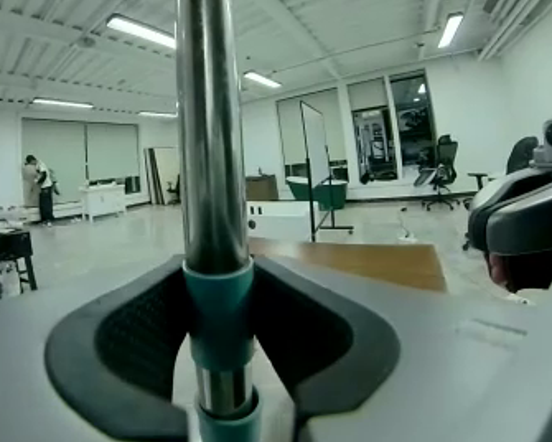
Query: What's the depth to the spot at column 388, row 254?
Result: approximately 111 cm
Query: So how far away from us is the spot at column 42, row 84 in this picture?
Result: approximately 250 cm
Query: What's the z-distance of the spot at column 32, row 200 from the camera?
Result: approximately 366 cm
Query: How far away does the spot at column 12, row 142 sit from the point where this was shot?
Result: approximately 303 cm
